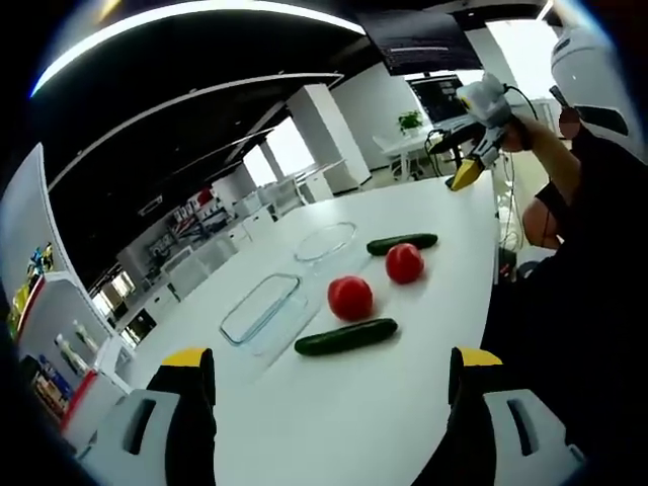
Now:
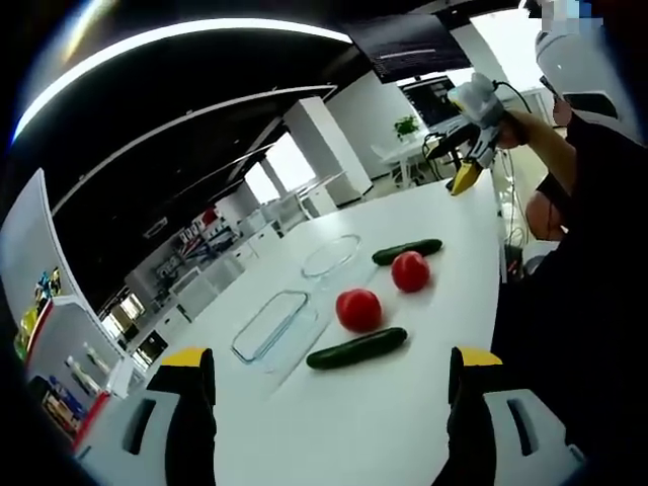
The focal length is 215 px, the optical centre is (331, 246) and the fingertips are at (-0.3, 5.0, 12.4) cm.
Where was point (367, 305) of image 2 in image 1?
[358, 293]
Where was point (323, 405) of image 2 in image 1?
[310, 391]
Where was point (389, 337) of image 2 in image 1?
[379, 327]
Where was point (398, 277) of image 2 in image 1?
[391, 268]
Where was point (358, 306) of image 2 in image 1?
[350, 294]
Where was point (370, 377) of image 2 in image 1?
[359, 365]
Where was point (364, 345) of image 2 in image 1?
[354, 333]
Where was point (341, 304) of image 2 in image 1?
[333, 291]
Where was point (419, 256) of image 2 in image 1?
[414, 249]
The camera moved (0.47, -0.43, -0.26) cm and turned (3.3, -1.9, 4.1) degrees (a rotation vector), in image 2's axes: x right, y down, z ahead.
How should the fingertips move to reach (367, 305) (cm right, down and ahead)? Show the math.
Match in image 1: (358, 293)
Lens distortion: small
Corrected for the turn = (358, 293) rotated by (-3.3, 1.9, -4.1) degrees = (370, 304)
Disparity in x = 370 - 367 = 3 px, too small to triangulate
Depth ≈ 31.4 cm
Right of the camera ≈ 5.4 cm
Down from the camera ≈ 8.9 cm
From the fingertips = (right, down, depth) - fingertips = (5.4, 8.9, 31.4) - (-0.3, 5.0, 12.4) = (5.7, 3.9, 19.0) cm
Would closing now pinch that exact spot? no
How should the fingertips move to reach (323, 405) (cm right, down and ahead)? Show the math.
Match in image 1: (310, 391)
Lens distortion: too large to triangulate
Depth ≈ 23.7 cm
Right of the camera ≈ -1.1 cm
Down from the camera ≈ 22.0 cm
From the fingertips = (right, down, depth) - fingertips = (-1.1, 22.0, 23.7) - (-0.3, 5.0, 12.4) = (-0.8, 17.0, 11.3) cm
Would closing now pinch that exact spot? no
